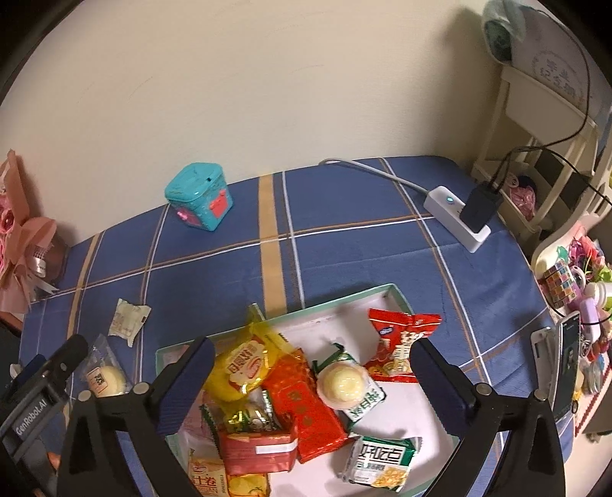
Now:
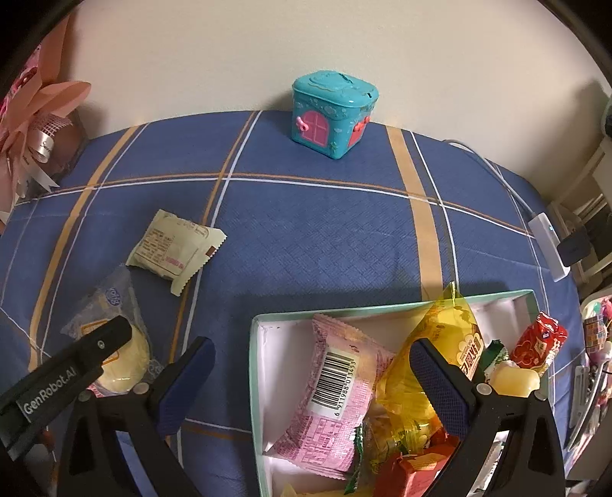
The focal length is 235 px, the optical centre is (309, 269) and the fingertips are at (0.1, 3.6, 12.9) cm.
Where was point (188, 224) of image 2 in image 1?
[130, 306]
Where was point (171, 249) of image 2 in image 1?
[124, 322]
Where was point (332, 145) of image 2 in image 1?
[203, 224]
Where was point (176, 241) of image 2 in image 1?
[126, 317]
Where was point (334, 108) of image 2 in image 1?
[187, 204]
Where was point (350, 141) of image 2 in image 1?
[218, 214]
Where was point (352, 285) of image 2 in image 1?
[215, 322]
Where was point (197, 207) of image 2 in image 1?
[136, 293]
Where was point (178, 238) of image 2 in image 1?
[127, 315]
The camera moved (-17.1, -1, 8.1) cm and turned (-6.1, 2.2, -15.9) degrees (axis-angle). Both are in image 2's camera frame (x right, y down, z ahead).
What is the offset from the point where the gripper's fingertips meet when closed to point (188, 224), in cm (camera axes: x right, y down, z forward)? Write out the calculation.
In image 1: (130, 306)
Lens distortion: too large to triangulate
Depth ≈ 17.5 cm
Right of the camera ≈ -10.1 cm
Down from the camera ≈ -3.7 cm
Offset = (right, down, depth) - fingertips = (-10.1, -3.7, 17.5) - (0.1, 3.6, 12.9) = (-10.2, -7.3, 4.6) cm
Between the fingers? no
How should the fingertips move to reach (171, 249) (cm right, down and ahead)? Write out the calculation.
In image 1: (124, 322)
Lens distortion: too large to triangulate
Depth ≈ 16.4 cm
Right of the camera ≈ -11.0 cm
Down from the camera ≈ -1.6 cm
Offset = (right, down, depth) - fingertips = (-11.0, -1.6, 16.4) - (0.1, 3.6, 12.9) = (-11.1, -5.2, 3.5) cm
Between the fingers? no
